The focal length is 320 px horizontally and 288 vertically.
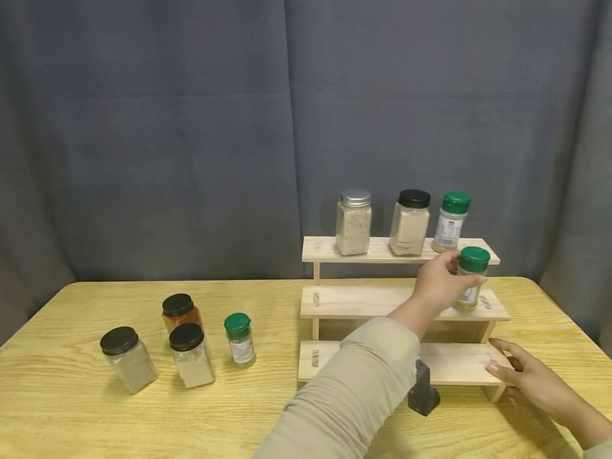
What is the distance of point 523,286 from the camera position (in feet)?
2.122

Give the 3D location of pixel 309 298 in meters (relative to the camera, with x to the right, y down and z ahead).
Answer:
(0.006, 0.114, 0.480)

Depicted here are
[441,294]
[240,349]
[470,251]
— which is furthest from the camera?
[240,349]

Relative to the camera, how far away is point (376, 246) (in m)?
0.503

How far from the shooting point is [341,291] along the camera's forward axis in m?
0.481

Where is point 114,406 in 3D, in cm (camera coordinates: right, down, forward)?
(-26.5, 27.1, 45.1)

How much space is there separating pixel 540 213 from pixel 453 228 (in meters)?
0.301

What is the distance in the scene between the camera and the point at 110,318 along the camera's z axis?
0.602 m

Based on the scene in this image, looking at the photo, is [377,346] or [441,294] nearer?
[377,346]

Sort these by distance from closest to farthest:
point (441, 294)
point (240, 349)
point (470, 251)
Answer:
point (441, 294), point (470, 251), point (240, 349)

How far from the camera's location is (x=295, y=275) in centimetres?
66.7

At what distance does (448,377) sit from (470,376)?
0.104 ft

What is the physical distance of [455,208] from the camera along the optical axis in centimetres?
44.0

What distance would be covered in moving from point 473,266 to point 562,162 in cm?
31.5

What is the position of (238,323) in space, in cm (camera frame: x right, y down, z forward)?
(-9.6, 14.8, 46.0)

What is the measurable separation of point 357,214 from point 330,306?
0.150 meters

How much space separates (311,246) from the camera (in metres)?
0.503

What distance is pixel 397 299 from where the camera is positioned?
1.508 feet

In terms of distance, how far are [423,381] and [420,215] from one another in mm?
227

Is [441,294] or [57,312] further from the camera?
[57,312]

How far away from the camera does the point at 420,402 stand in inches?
12.53

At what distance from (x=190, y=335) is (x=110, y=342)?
10.3 centimetres

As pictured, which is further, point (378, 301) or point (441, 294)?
point (378, 301)
